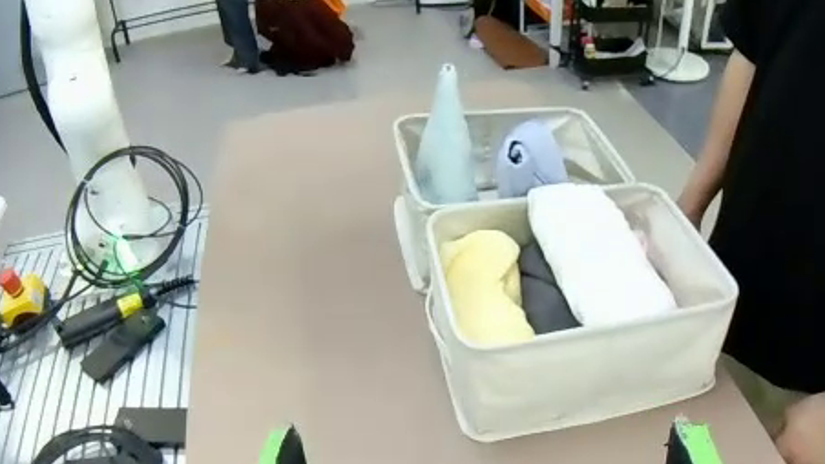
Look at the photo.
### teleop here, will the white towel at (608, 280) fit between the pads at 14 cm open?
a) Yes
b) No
a)

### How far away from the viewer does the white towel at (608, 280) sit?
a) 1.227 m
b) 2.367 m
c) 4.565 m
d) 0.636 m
d)

